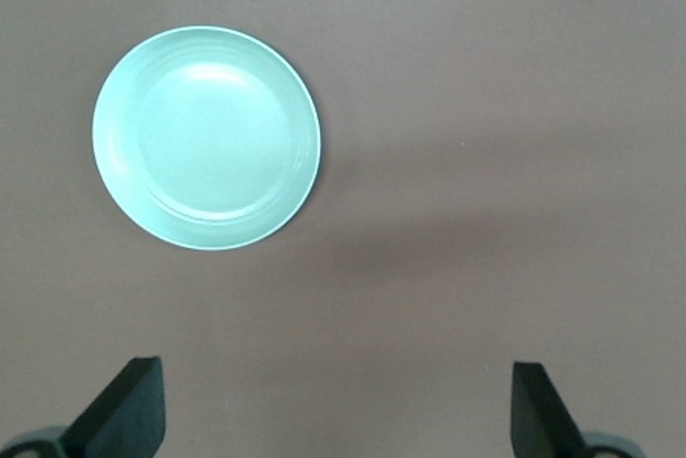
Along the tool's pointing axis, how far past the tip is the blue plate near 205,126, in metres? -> 0.381 m.
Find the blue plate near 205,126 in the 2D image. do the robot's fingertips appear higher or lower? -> The robot's fingertips are lower in the 2D image.
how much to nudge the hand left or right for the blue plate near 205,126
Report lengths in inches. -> Should be 5.7 in left.
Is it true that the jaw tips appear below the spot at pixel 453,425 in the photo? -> No.
